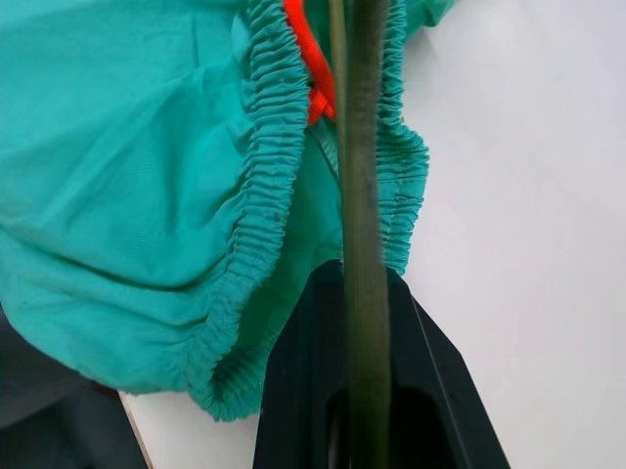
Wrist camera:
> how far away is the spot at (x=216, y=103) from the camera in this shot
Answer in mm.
115mm.
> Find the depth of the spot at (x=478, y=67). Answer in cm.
19.9cm.
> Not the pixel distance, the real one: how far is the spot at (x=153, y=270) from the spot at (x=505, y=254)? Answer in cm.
16.3cm.
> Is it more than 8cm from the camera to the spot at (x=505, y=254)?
Yep.
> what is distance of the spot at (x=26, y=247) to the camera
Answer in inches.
4.1in.
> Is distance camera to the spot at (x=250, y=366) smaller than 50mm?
Nope.
